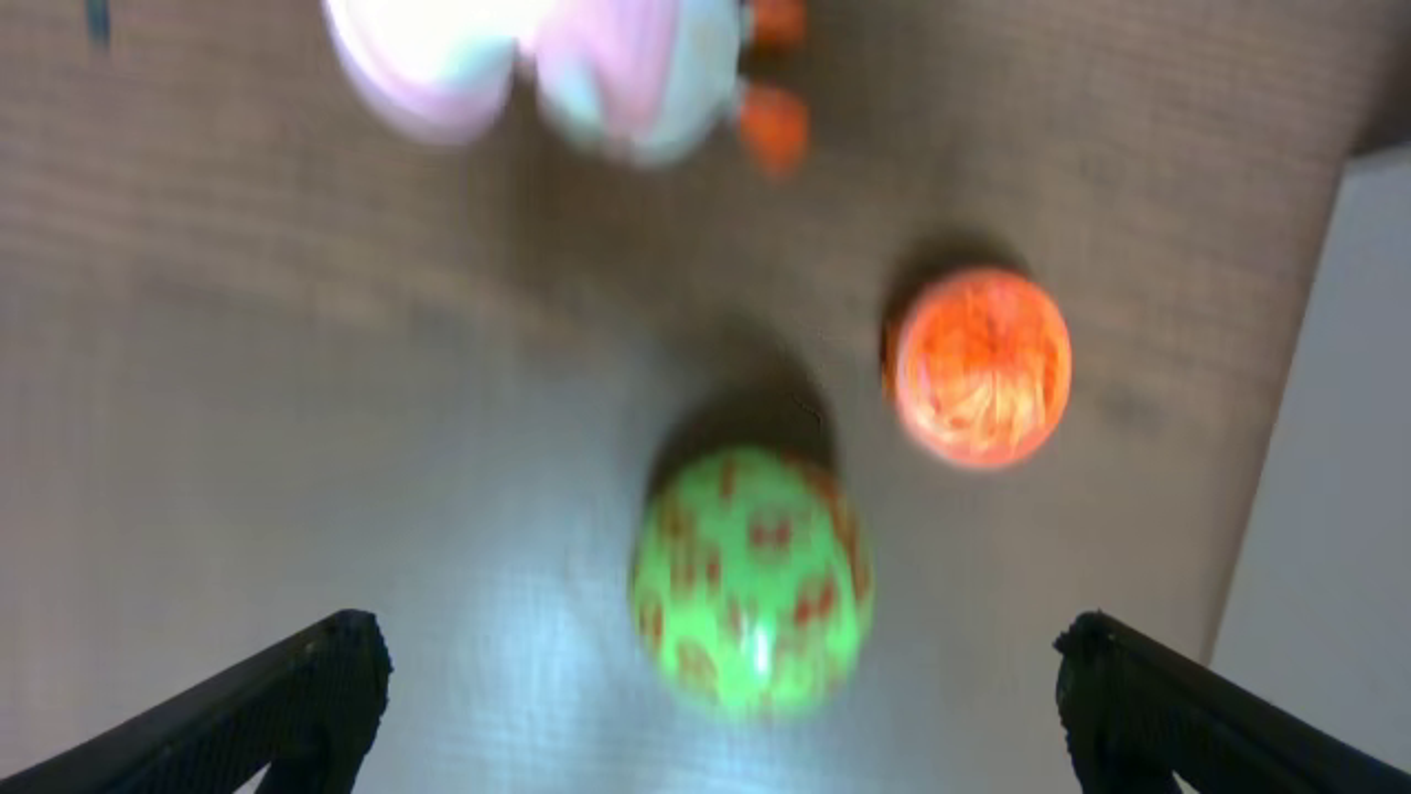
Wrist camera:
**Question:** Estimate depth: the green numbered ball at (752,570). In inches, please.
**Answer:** 6.4 inches

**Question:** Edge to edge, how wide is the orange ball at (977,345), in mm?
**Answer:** 53 millimeters

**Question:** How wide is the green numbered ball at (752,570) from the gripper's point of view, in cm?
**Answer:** 6.0 centimeters

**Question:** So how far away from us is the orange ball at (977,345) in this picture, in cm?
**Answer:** 20.2 centimeters

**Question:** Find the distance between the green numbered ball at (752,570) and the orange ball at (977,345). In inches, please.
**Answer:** 3.7 inches

